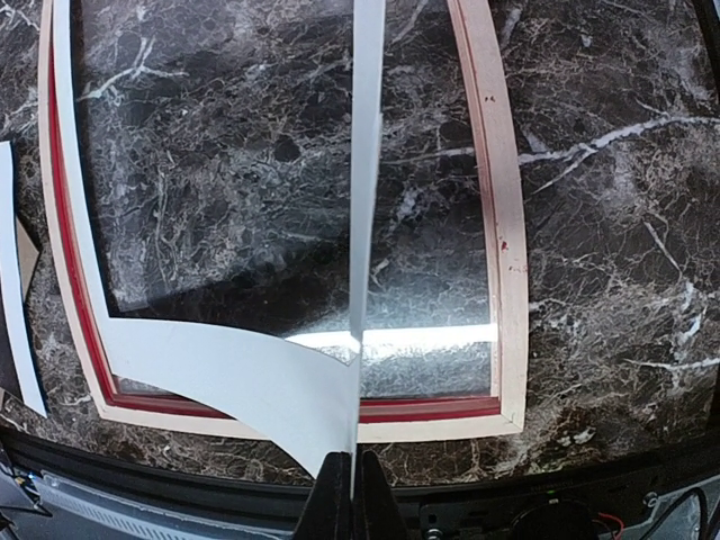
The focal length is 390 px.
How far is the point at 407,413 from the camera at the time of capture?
22.5 cm

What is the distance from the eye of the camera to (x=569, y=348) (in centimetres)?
20.8

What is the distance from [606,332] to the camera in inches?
7.93

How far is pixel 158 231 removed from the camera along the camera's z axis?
245 millimetres

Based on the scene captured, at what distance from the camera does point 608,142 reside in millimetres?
180

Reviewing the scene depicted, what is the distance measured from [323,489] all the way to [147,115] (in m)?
0.258

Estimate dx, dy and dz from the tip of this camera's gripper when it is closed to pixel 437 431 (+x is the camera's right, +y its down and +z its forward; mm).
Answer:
(52, 44, 120)

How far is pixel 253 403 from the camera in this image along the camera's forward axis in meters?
0.246

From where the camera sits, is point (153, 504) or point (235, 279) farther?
point (153, 504)

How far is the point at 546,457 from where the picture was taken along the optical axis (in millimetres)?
225

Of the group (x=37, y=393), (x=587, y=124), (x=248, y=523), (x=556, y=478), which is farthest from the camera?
(x=37, y=393)

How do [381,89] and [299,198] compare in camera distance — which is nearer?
[381,89]

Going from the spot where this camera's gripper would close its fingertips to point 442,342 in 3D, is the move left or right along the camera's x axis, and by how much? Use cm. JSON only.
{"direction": "right", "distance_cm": 5.5}

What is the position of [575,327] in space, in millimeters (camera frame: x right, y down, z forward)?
(137, 35, 205)

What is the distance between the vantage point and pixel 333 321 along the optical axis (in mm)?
233

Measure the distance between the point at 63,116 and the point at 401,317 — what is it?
1.010 feet

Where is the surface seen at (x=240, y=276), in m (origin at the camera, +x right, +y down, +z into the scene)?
(-0.070, 0.003, 0.239)

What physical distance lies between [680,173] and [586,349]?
127 millimetres

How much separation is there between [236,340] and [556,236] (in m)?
0.210

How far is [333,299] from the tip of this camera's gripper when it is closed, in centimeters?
14.1

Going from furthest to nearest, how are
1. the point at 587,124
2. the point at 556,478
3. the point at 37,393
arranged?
the point at 37,393
the point at 556,478
the point at 587,124

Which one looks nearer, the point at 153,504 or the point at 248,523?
the point at 248,523

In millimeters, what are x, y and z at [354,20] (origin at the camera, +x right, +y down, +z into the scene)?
(3, -144, 191)

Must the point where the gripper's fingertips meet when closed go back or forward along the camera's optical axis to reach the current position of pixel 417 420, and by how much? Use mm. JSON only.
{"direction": "forward", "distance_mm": 124}

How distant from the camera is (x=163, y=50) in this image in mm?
217

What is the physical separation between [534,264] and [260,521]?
301mm
